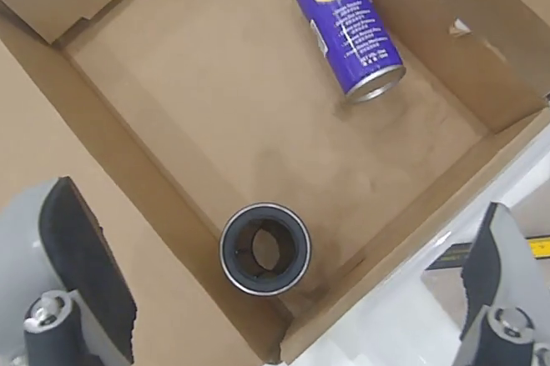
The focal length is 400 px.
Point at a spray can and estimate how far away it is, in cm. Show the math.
Position in the image: (359, 48)
Edges: (316, 35), (372, 5)
Apparent size = √((372 − 316)² + (35 − 5)²) = 64 px
True size ≈ 4.0 cm
Distance = focal length × true size / apparent size = 400 × 4.0 / 64 = 25.0 cm
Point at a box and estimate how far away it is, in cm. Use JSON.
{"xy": [136, 52], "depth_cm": 31.8}
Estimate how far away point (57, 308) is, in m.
0.085
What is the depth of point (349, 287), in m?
0.225
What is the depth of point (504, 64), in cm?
22.8
